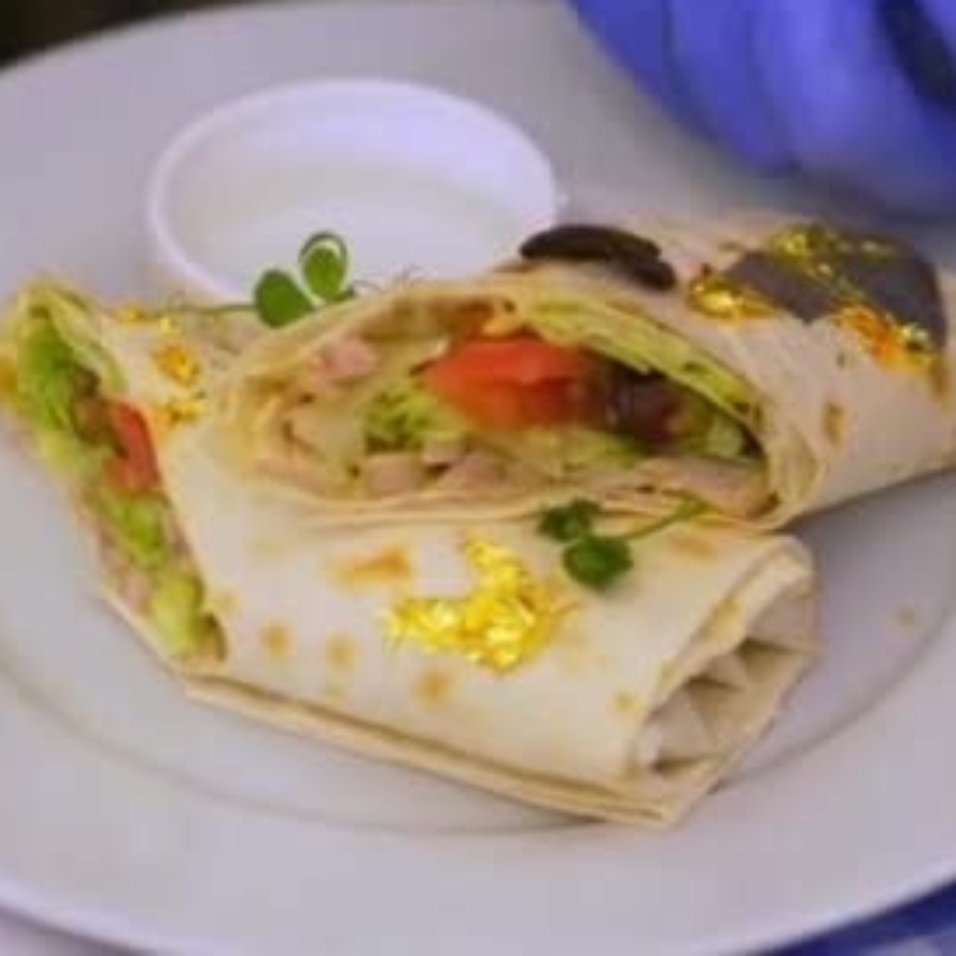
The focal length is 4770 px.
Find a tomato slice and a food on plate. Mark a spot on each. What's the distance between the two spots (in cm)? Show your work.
Tomato slice: pixel (516, 383), depth ≈ 84.7 cm
Food on plate: pixel (393, 597), depth ≈ 83.0 cm
Difference in the image plane ≈ 4.3 cm
Depth difference = 84.7 − 83.0 = 1.7 cm
Distance = √(difference in the image plane² + depth difference²) = √(4.3² + 1.7²) = 4.6 cm
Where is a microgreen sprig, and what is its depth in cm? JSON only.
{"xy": [597, 544], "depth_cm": 82.6}
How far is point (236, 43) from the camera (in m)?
0.973
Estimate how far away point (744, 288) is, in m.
0.857
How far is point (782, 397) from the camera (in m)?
0.843
